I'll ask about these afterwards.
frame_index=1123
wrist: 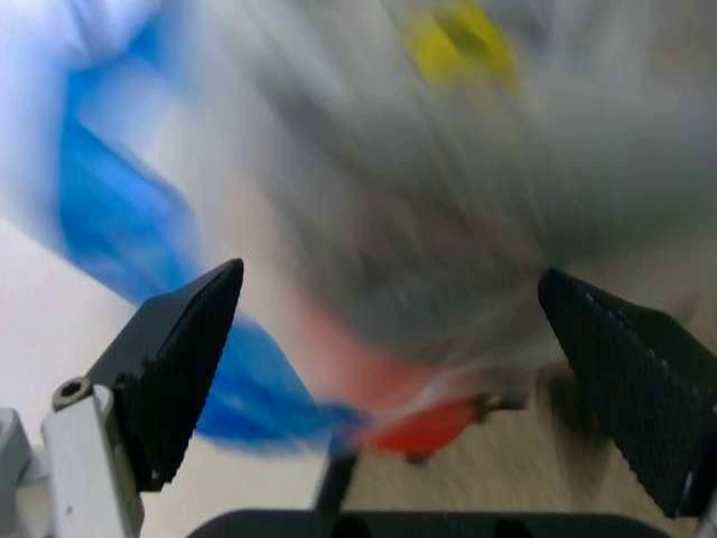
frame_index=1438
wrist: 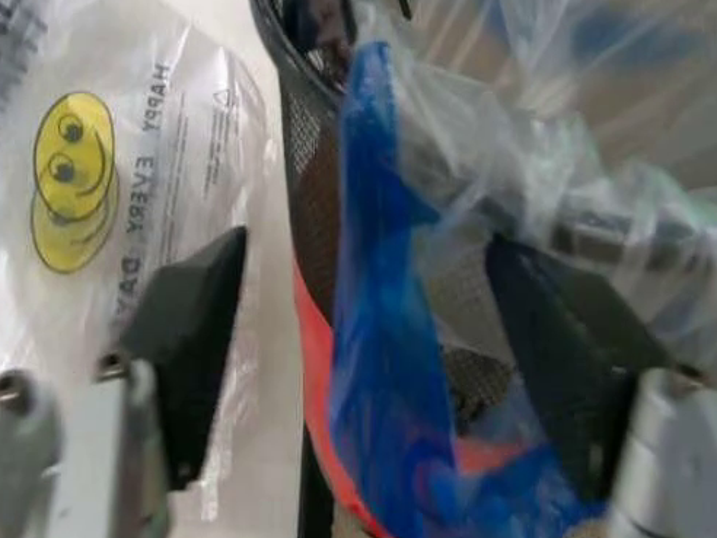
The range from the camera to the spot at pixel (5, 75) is 36.1cm.
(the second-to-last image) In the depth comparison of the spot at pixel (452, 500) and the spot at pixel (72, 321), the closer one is the spot at pixel (72, 321).
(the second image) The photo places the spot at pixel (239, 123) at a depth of 47.7cm.
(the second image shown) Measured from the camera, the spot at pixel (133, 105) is 42.6cm away.
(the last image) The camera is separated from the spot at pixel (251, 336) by 41.6cm.
